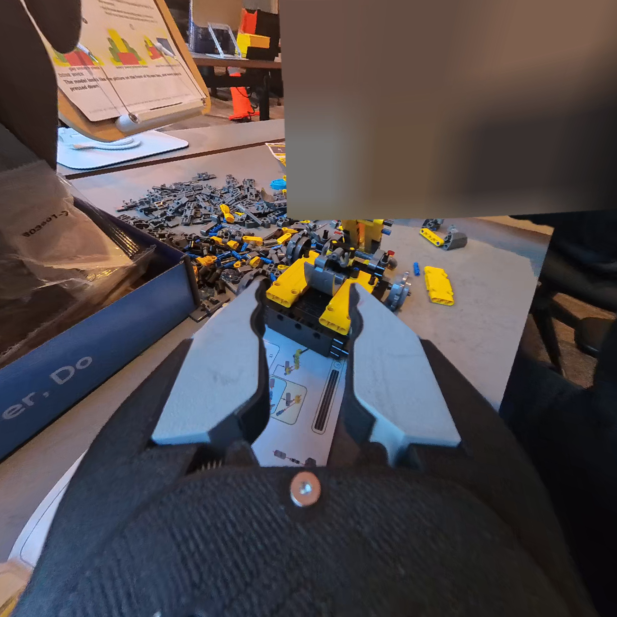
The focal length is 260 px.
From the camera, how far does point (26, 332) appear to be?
0.132 metres

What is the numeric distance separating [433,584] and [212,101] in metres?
5.138

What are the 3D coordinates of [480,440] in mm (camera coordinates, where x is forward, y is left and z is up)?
(62, -41, -31)

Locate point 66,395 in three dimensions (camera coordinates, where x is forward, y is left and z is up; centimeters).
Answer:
(15.7, 14.7, -5.3)

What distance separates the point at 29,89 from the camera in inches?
5.95

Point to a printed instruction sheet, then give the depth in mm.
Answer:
(302, 384), 192 mm

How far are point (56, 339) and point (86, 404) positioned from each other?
56 millimetres

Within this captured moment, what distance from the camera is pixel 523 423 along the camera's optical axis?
286 millimetres

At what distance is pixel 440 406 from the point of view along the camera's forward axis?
0.228ft

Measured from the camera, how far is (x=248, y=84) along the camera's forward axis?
1811 mm

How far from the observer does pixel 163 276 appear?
181mm

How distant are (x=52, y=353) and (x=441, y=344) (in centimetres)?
27.5

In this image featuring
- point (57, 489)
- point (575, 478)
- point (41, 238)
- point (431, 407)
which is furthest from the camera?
point (575, 478)

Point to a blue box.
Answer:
(100, 334)

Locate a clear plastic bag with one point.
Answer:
[50,227]

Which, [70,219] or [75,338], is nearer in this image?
[75,338]

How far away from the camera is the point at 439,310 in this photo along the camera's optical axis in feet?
0.879

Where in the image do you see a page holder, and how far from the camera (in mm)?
[129,122], 356 mm

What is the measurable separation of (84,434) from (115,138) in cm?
38.8

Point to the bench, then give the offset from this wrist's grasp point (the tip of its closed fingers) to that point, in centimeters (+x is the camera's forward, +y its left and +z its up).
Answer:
(474, 320), offset (11.1, -16.9, -2.7)

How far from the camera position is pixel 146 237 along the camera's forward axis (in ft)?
0.669

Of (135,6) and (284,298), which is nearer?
(284,298)
